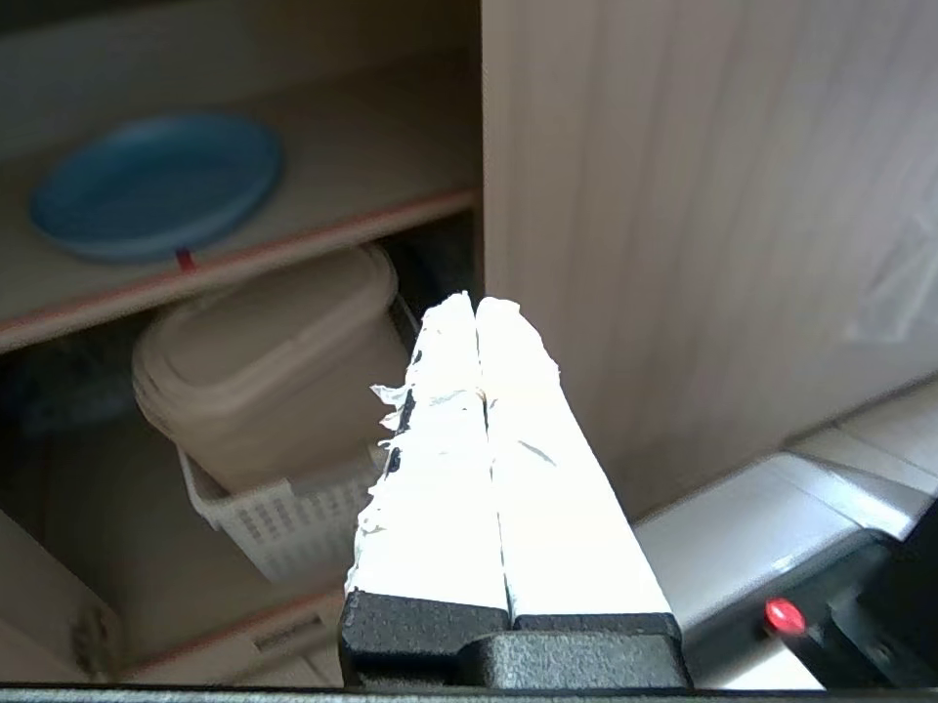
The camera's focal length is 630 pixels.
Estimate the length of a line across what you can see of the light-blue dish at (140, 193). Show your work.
True size ~ 19.4 cm
Edges: (34, 225), (281, 151)
Apparent size = sqrt((281 - 34)**2 + (225 - 151)**2) = 258 px
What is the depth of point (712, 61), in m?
0.345
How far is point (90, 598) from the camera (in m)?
0.638
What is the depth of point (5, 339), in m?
0.429
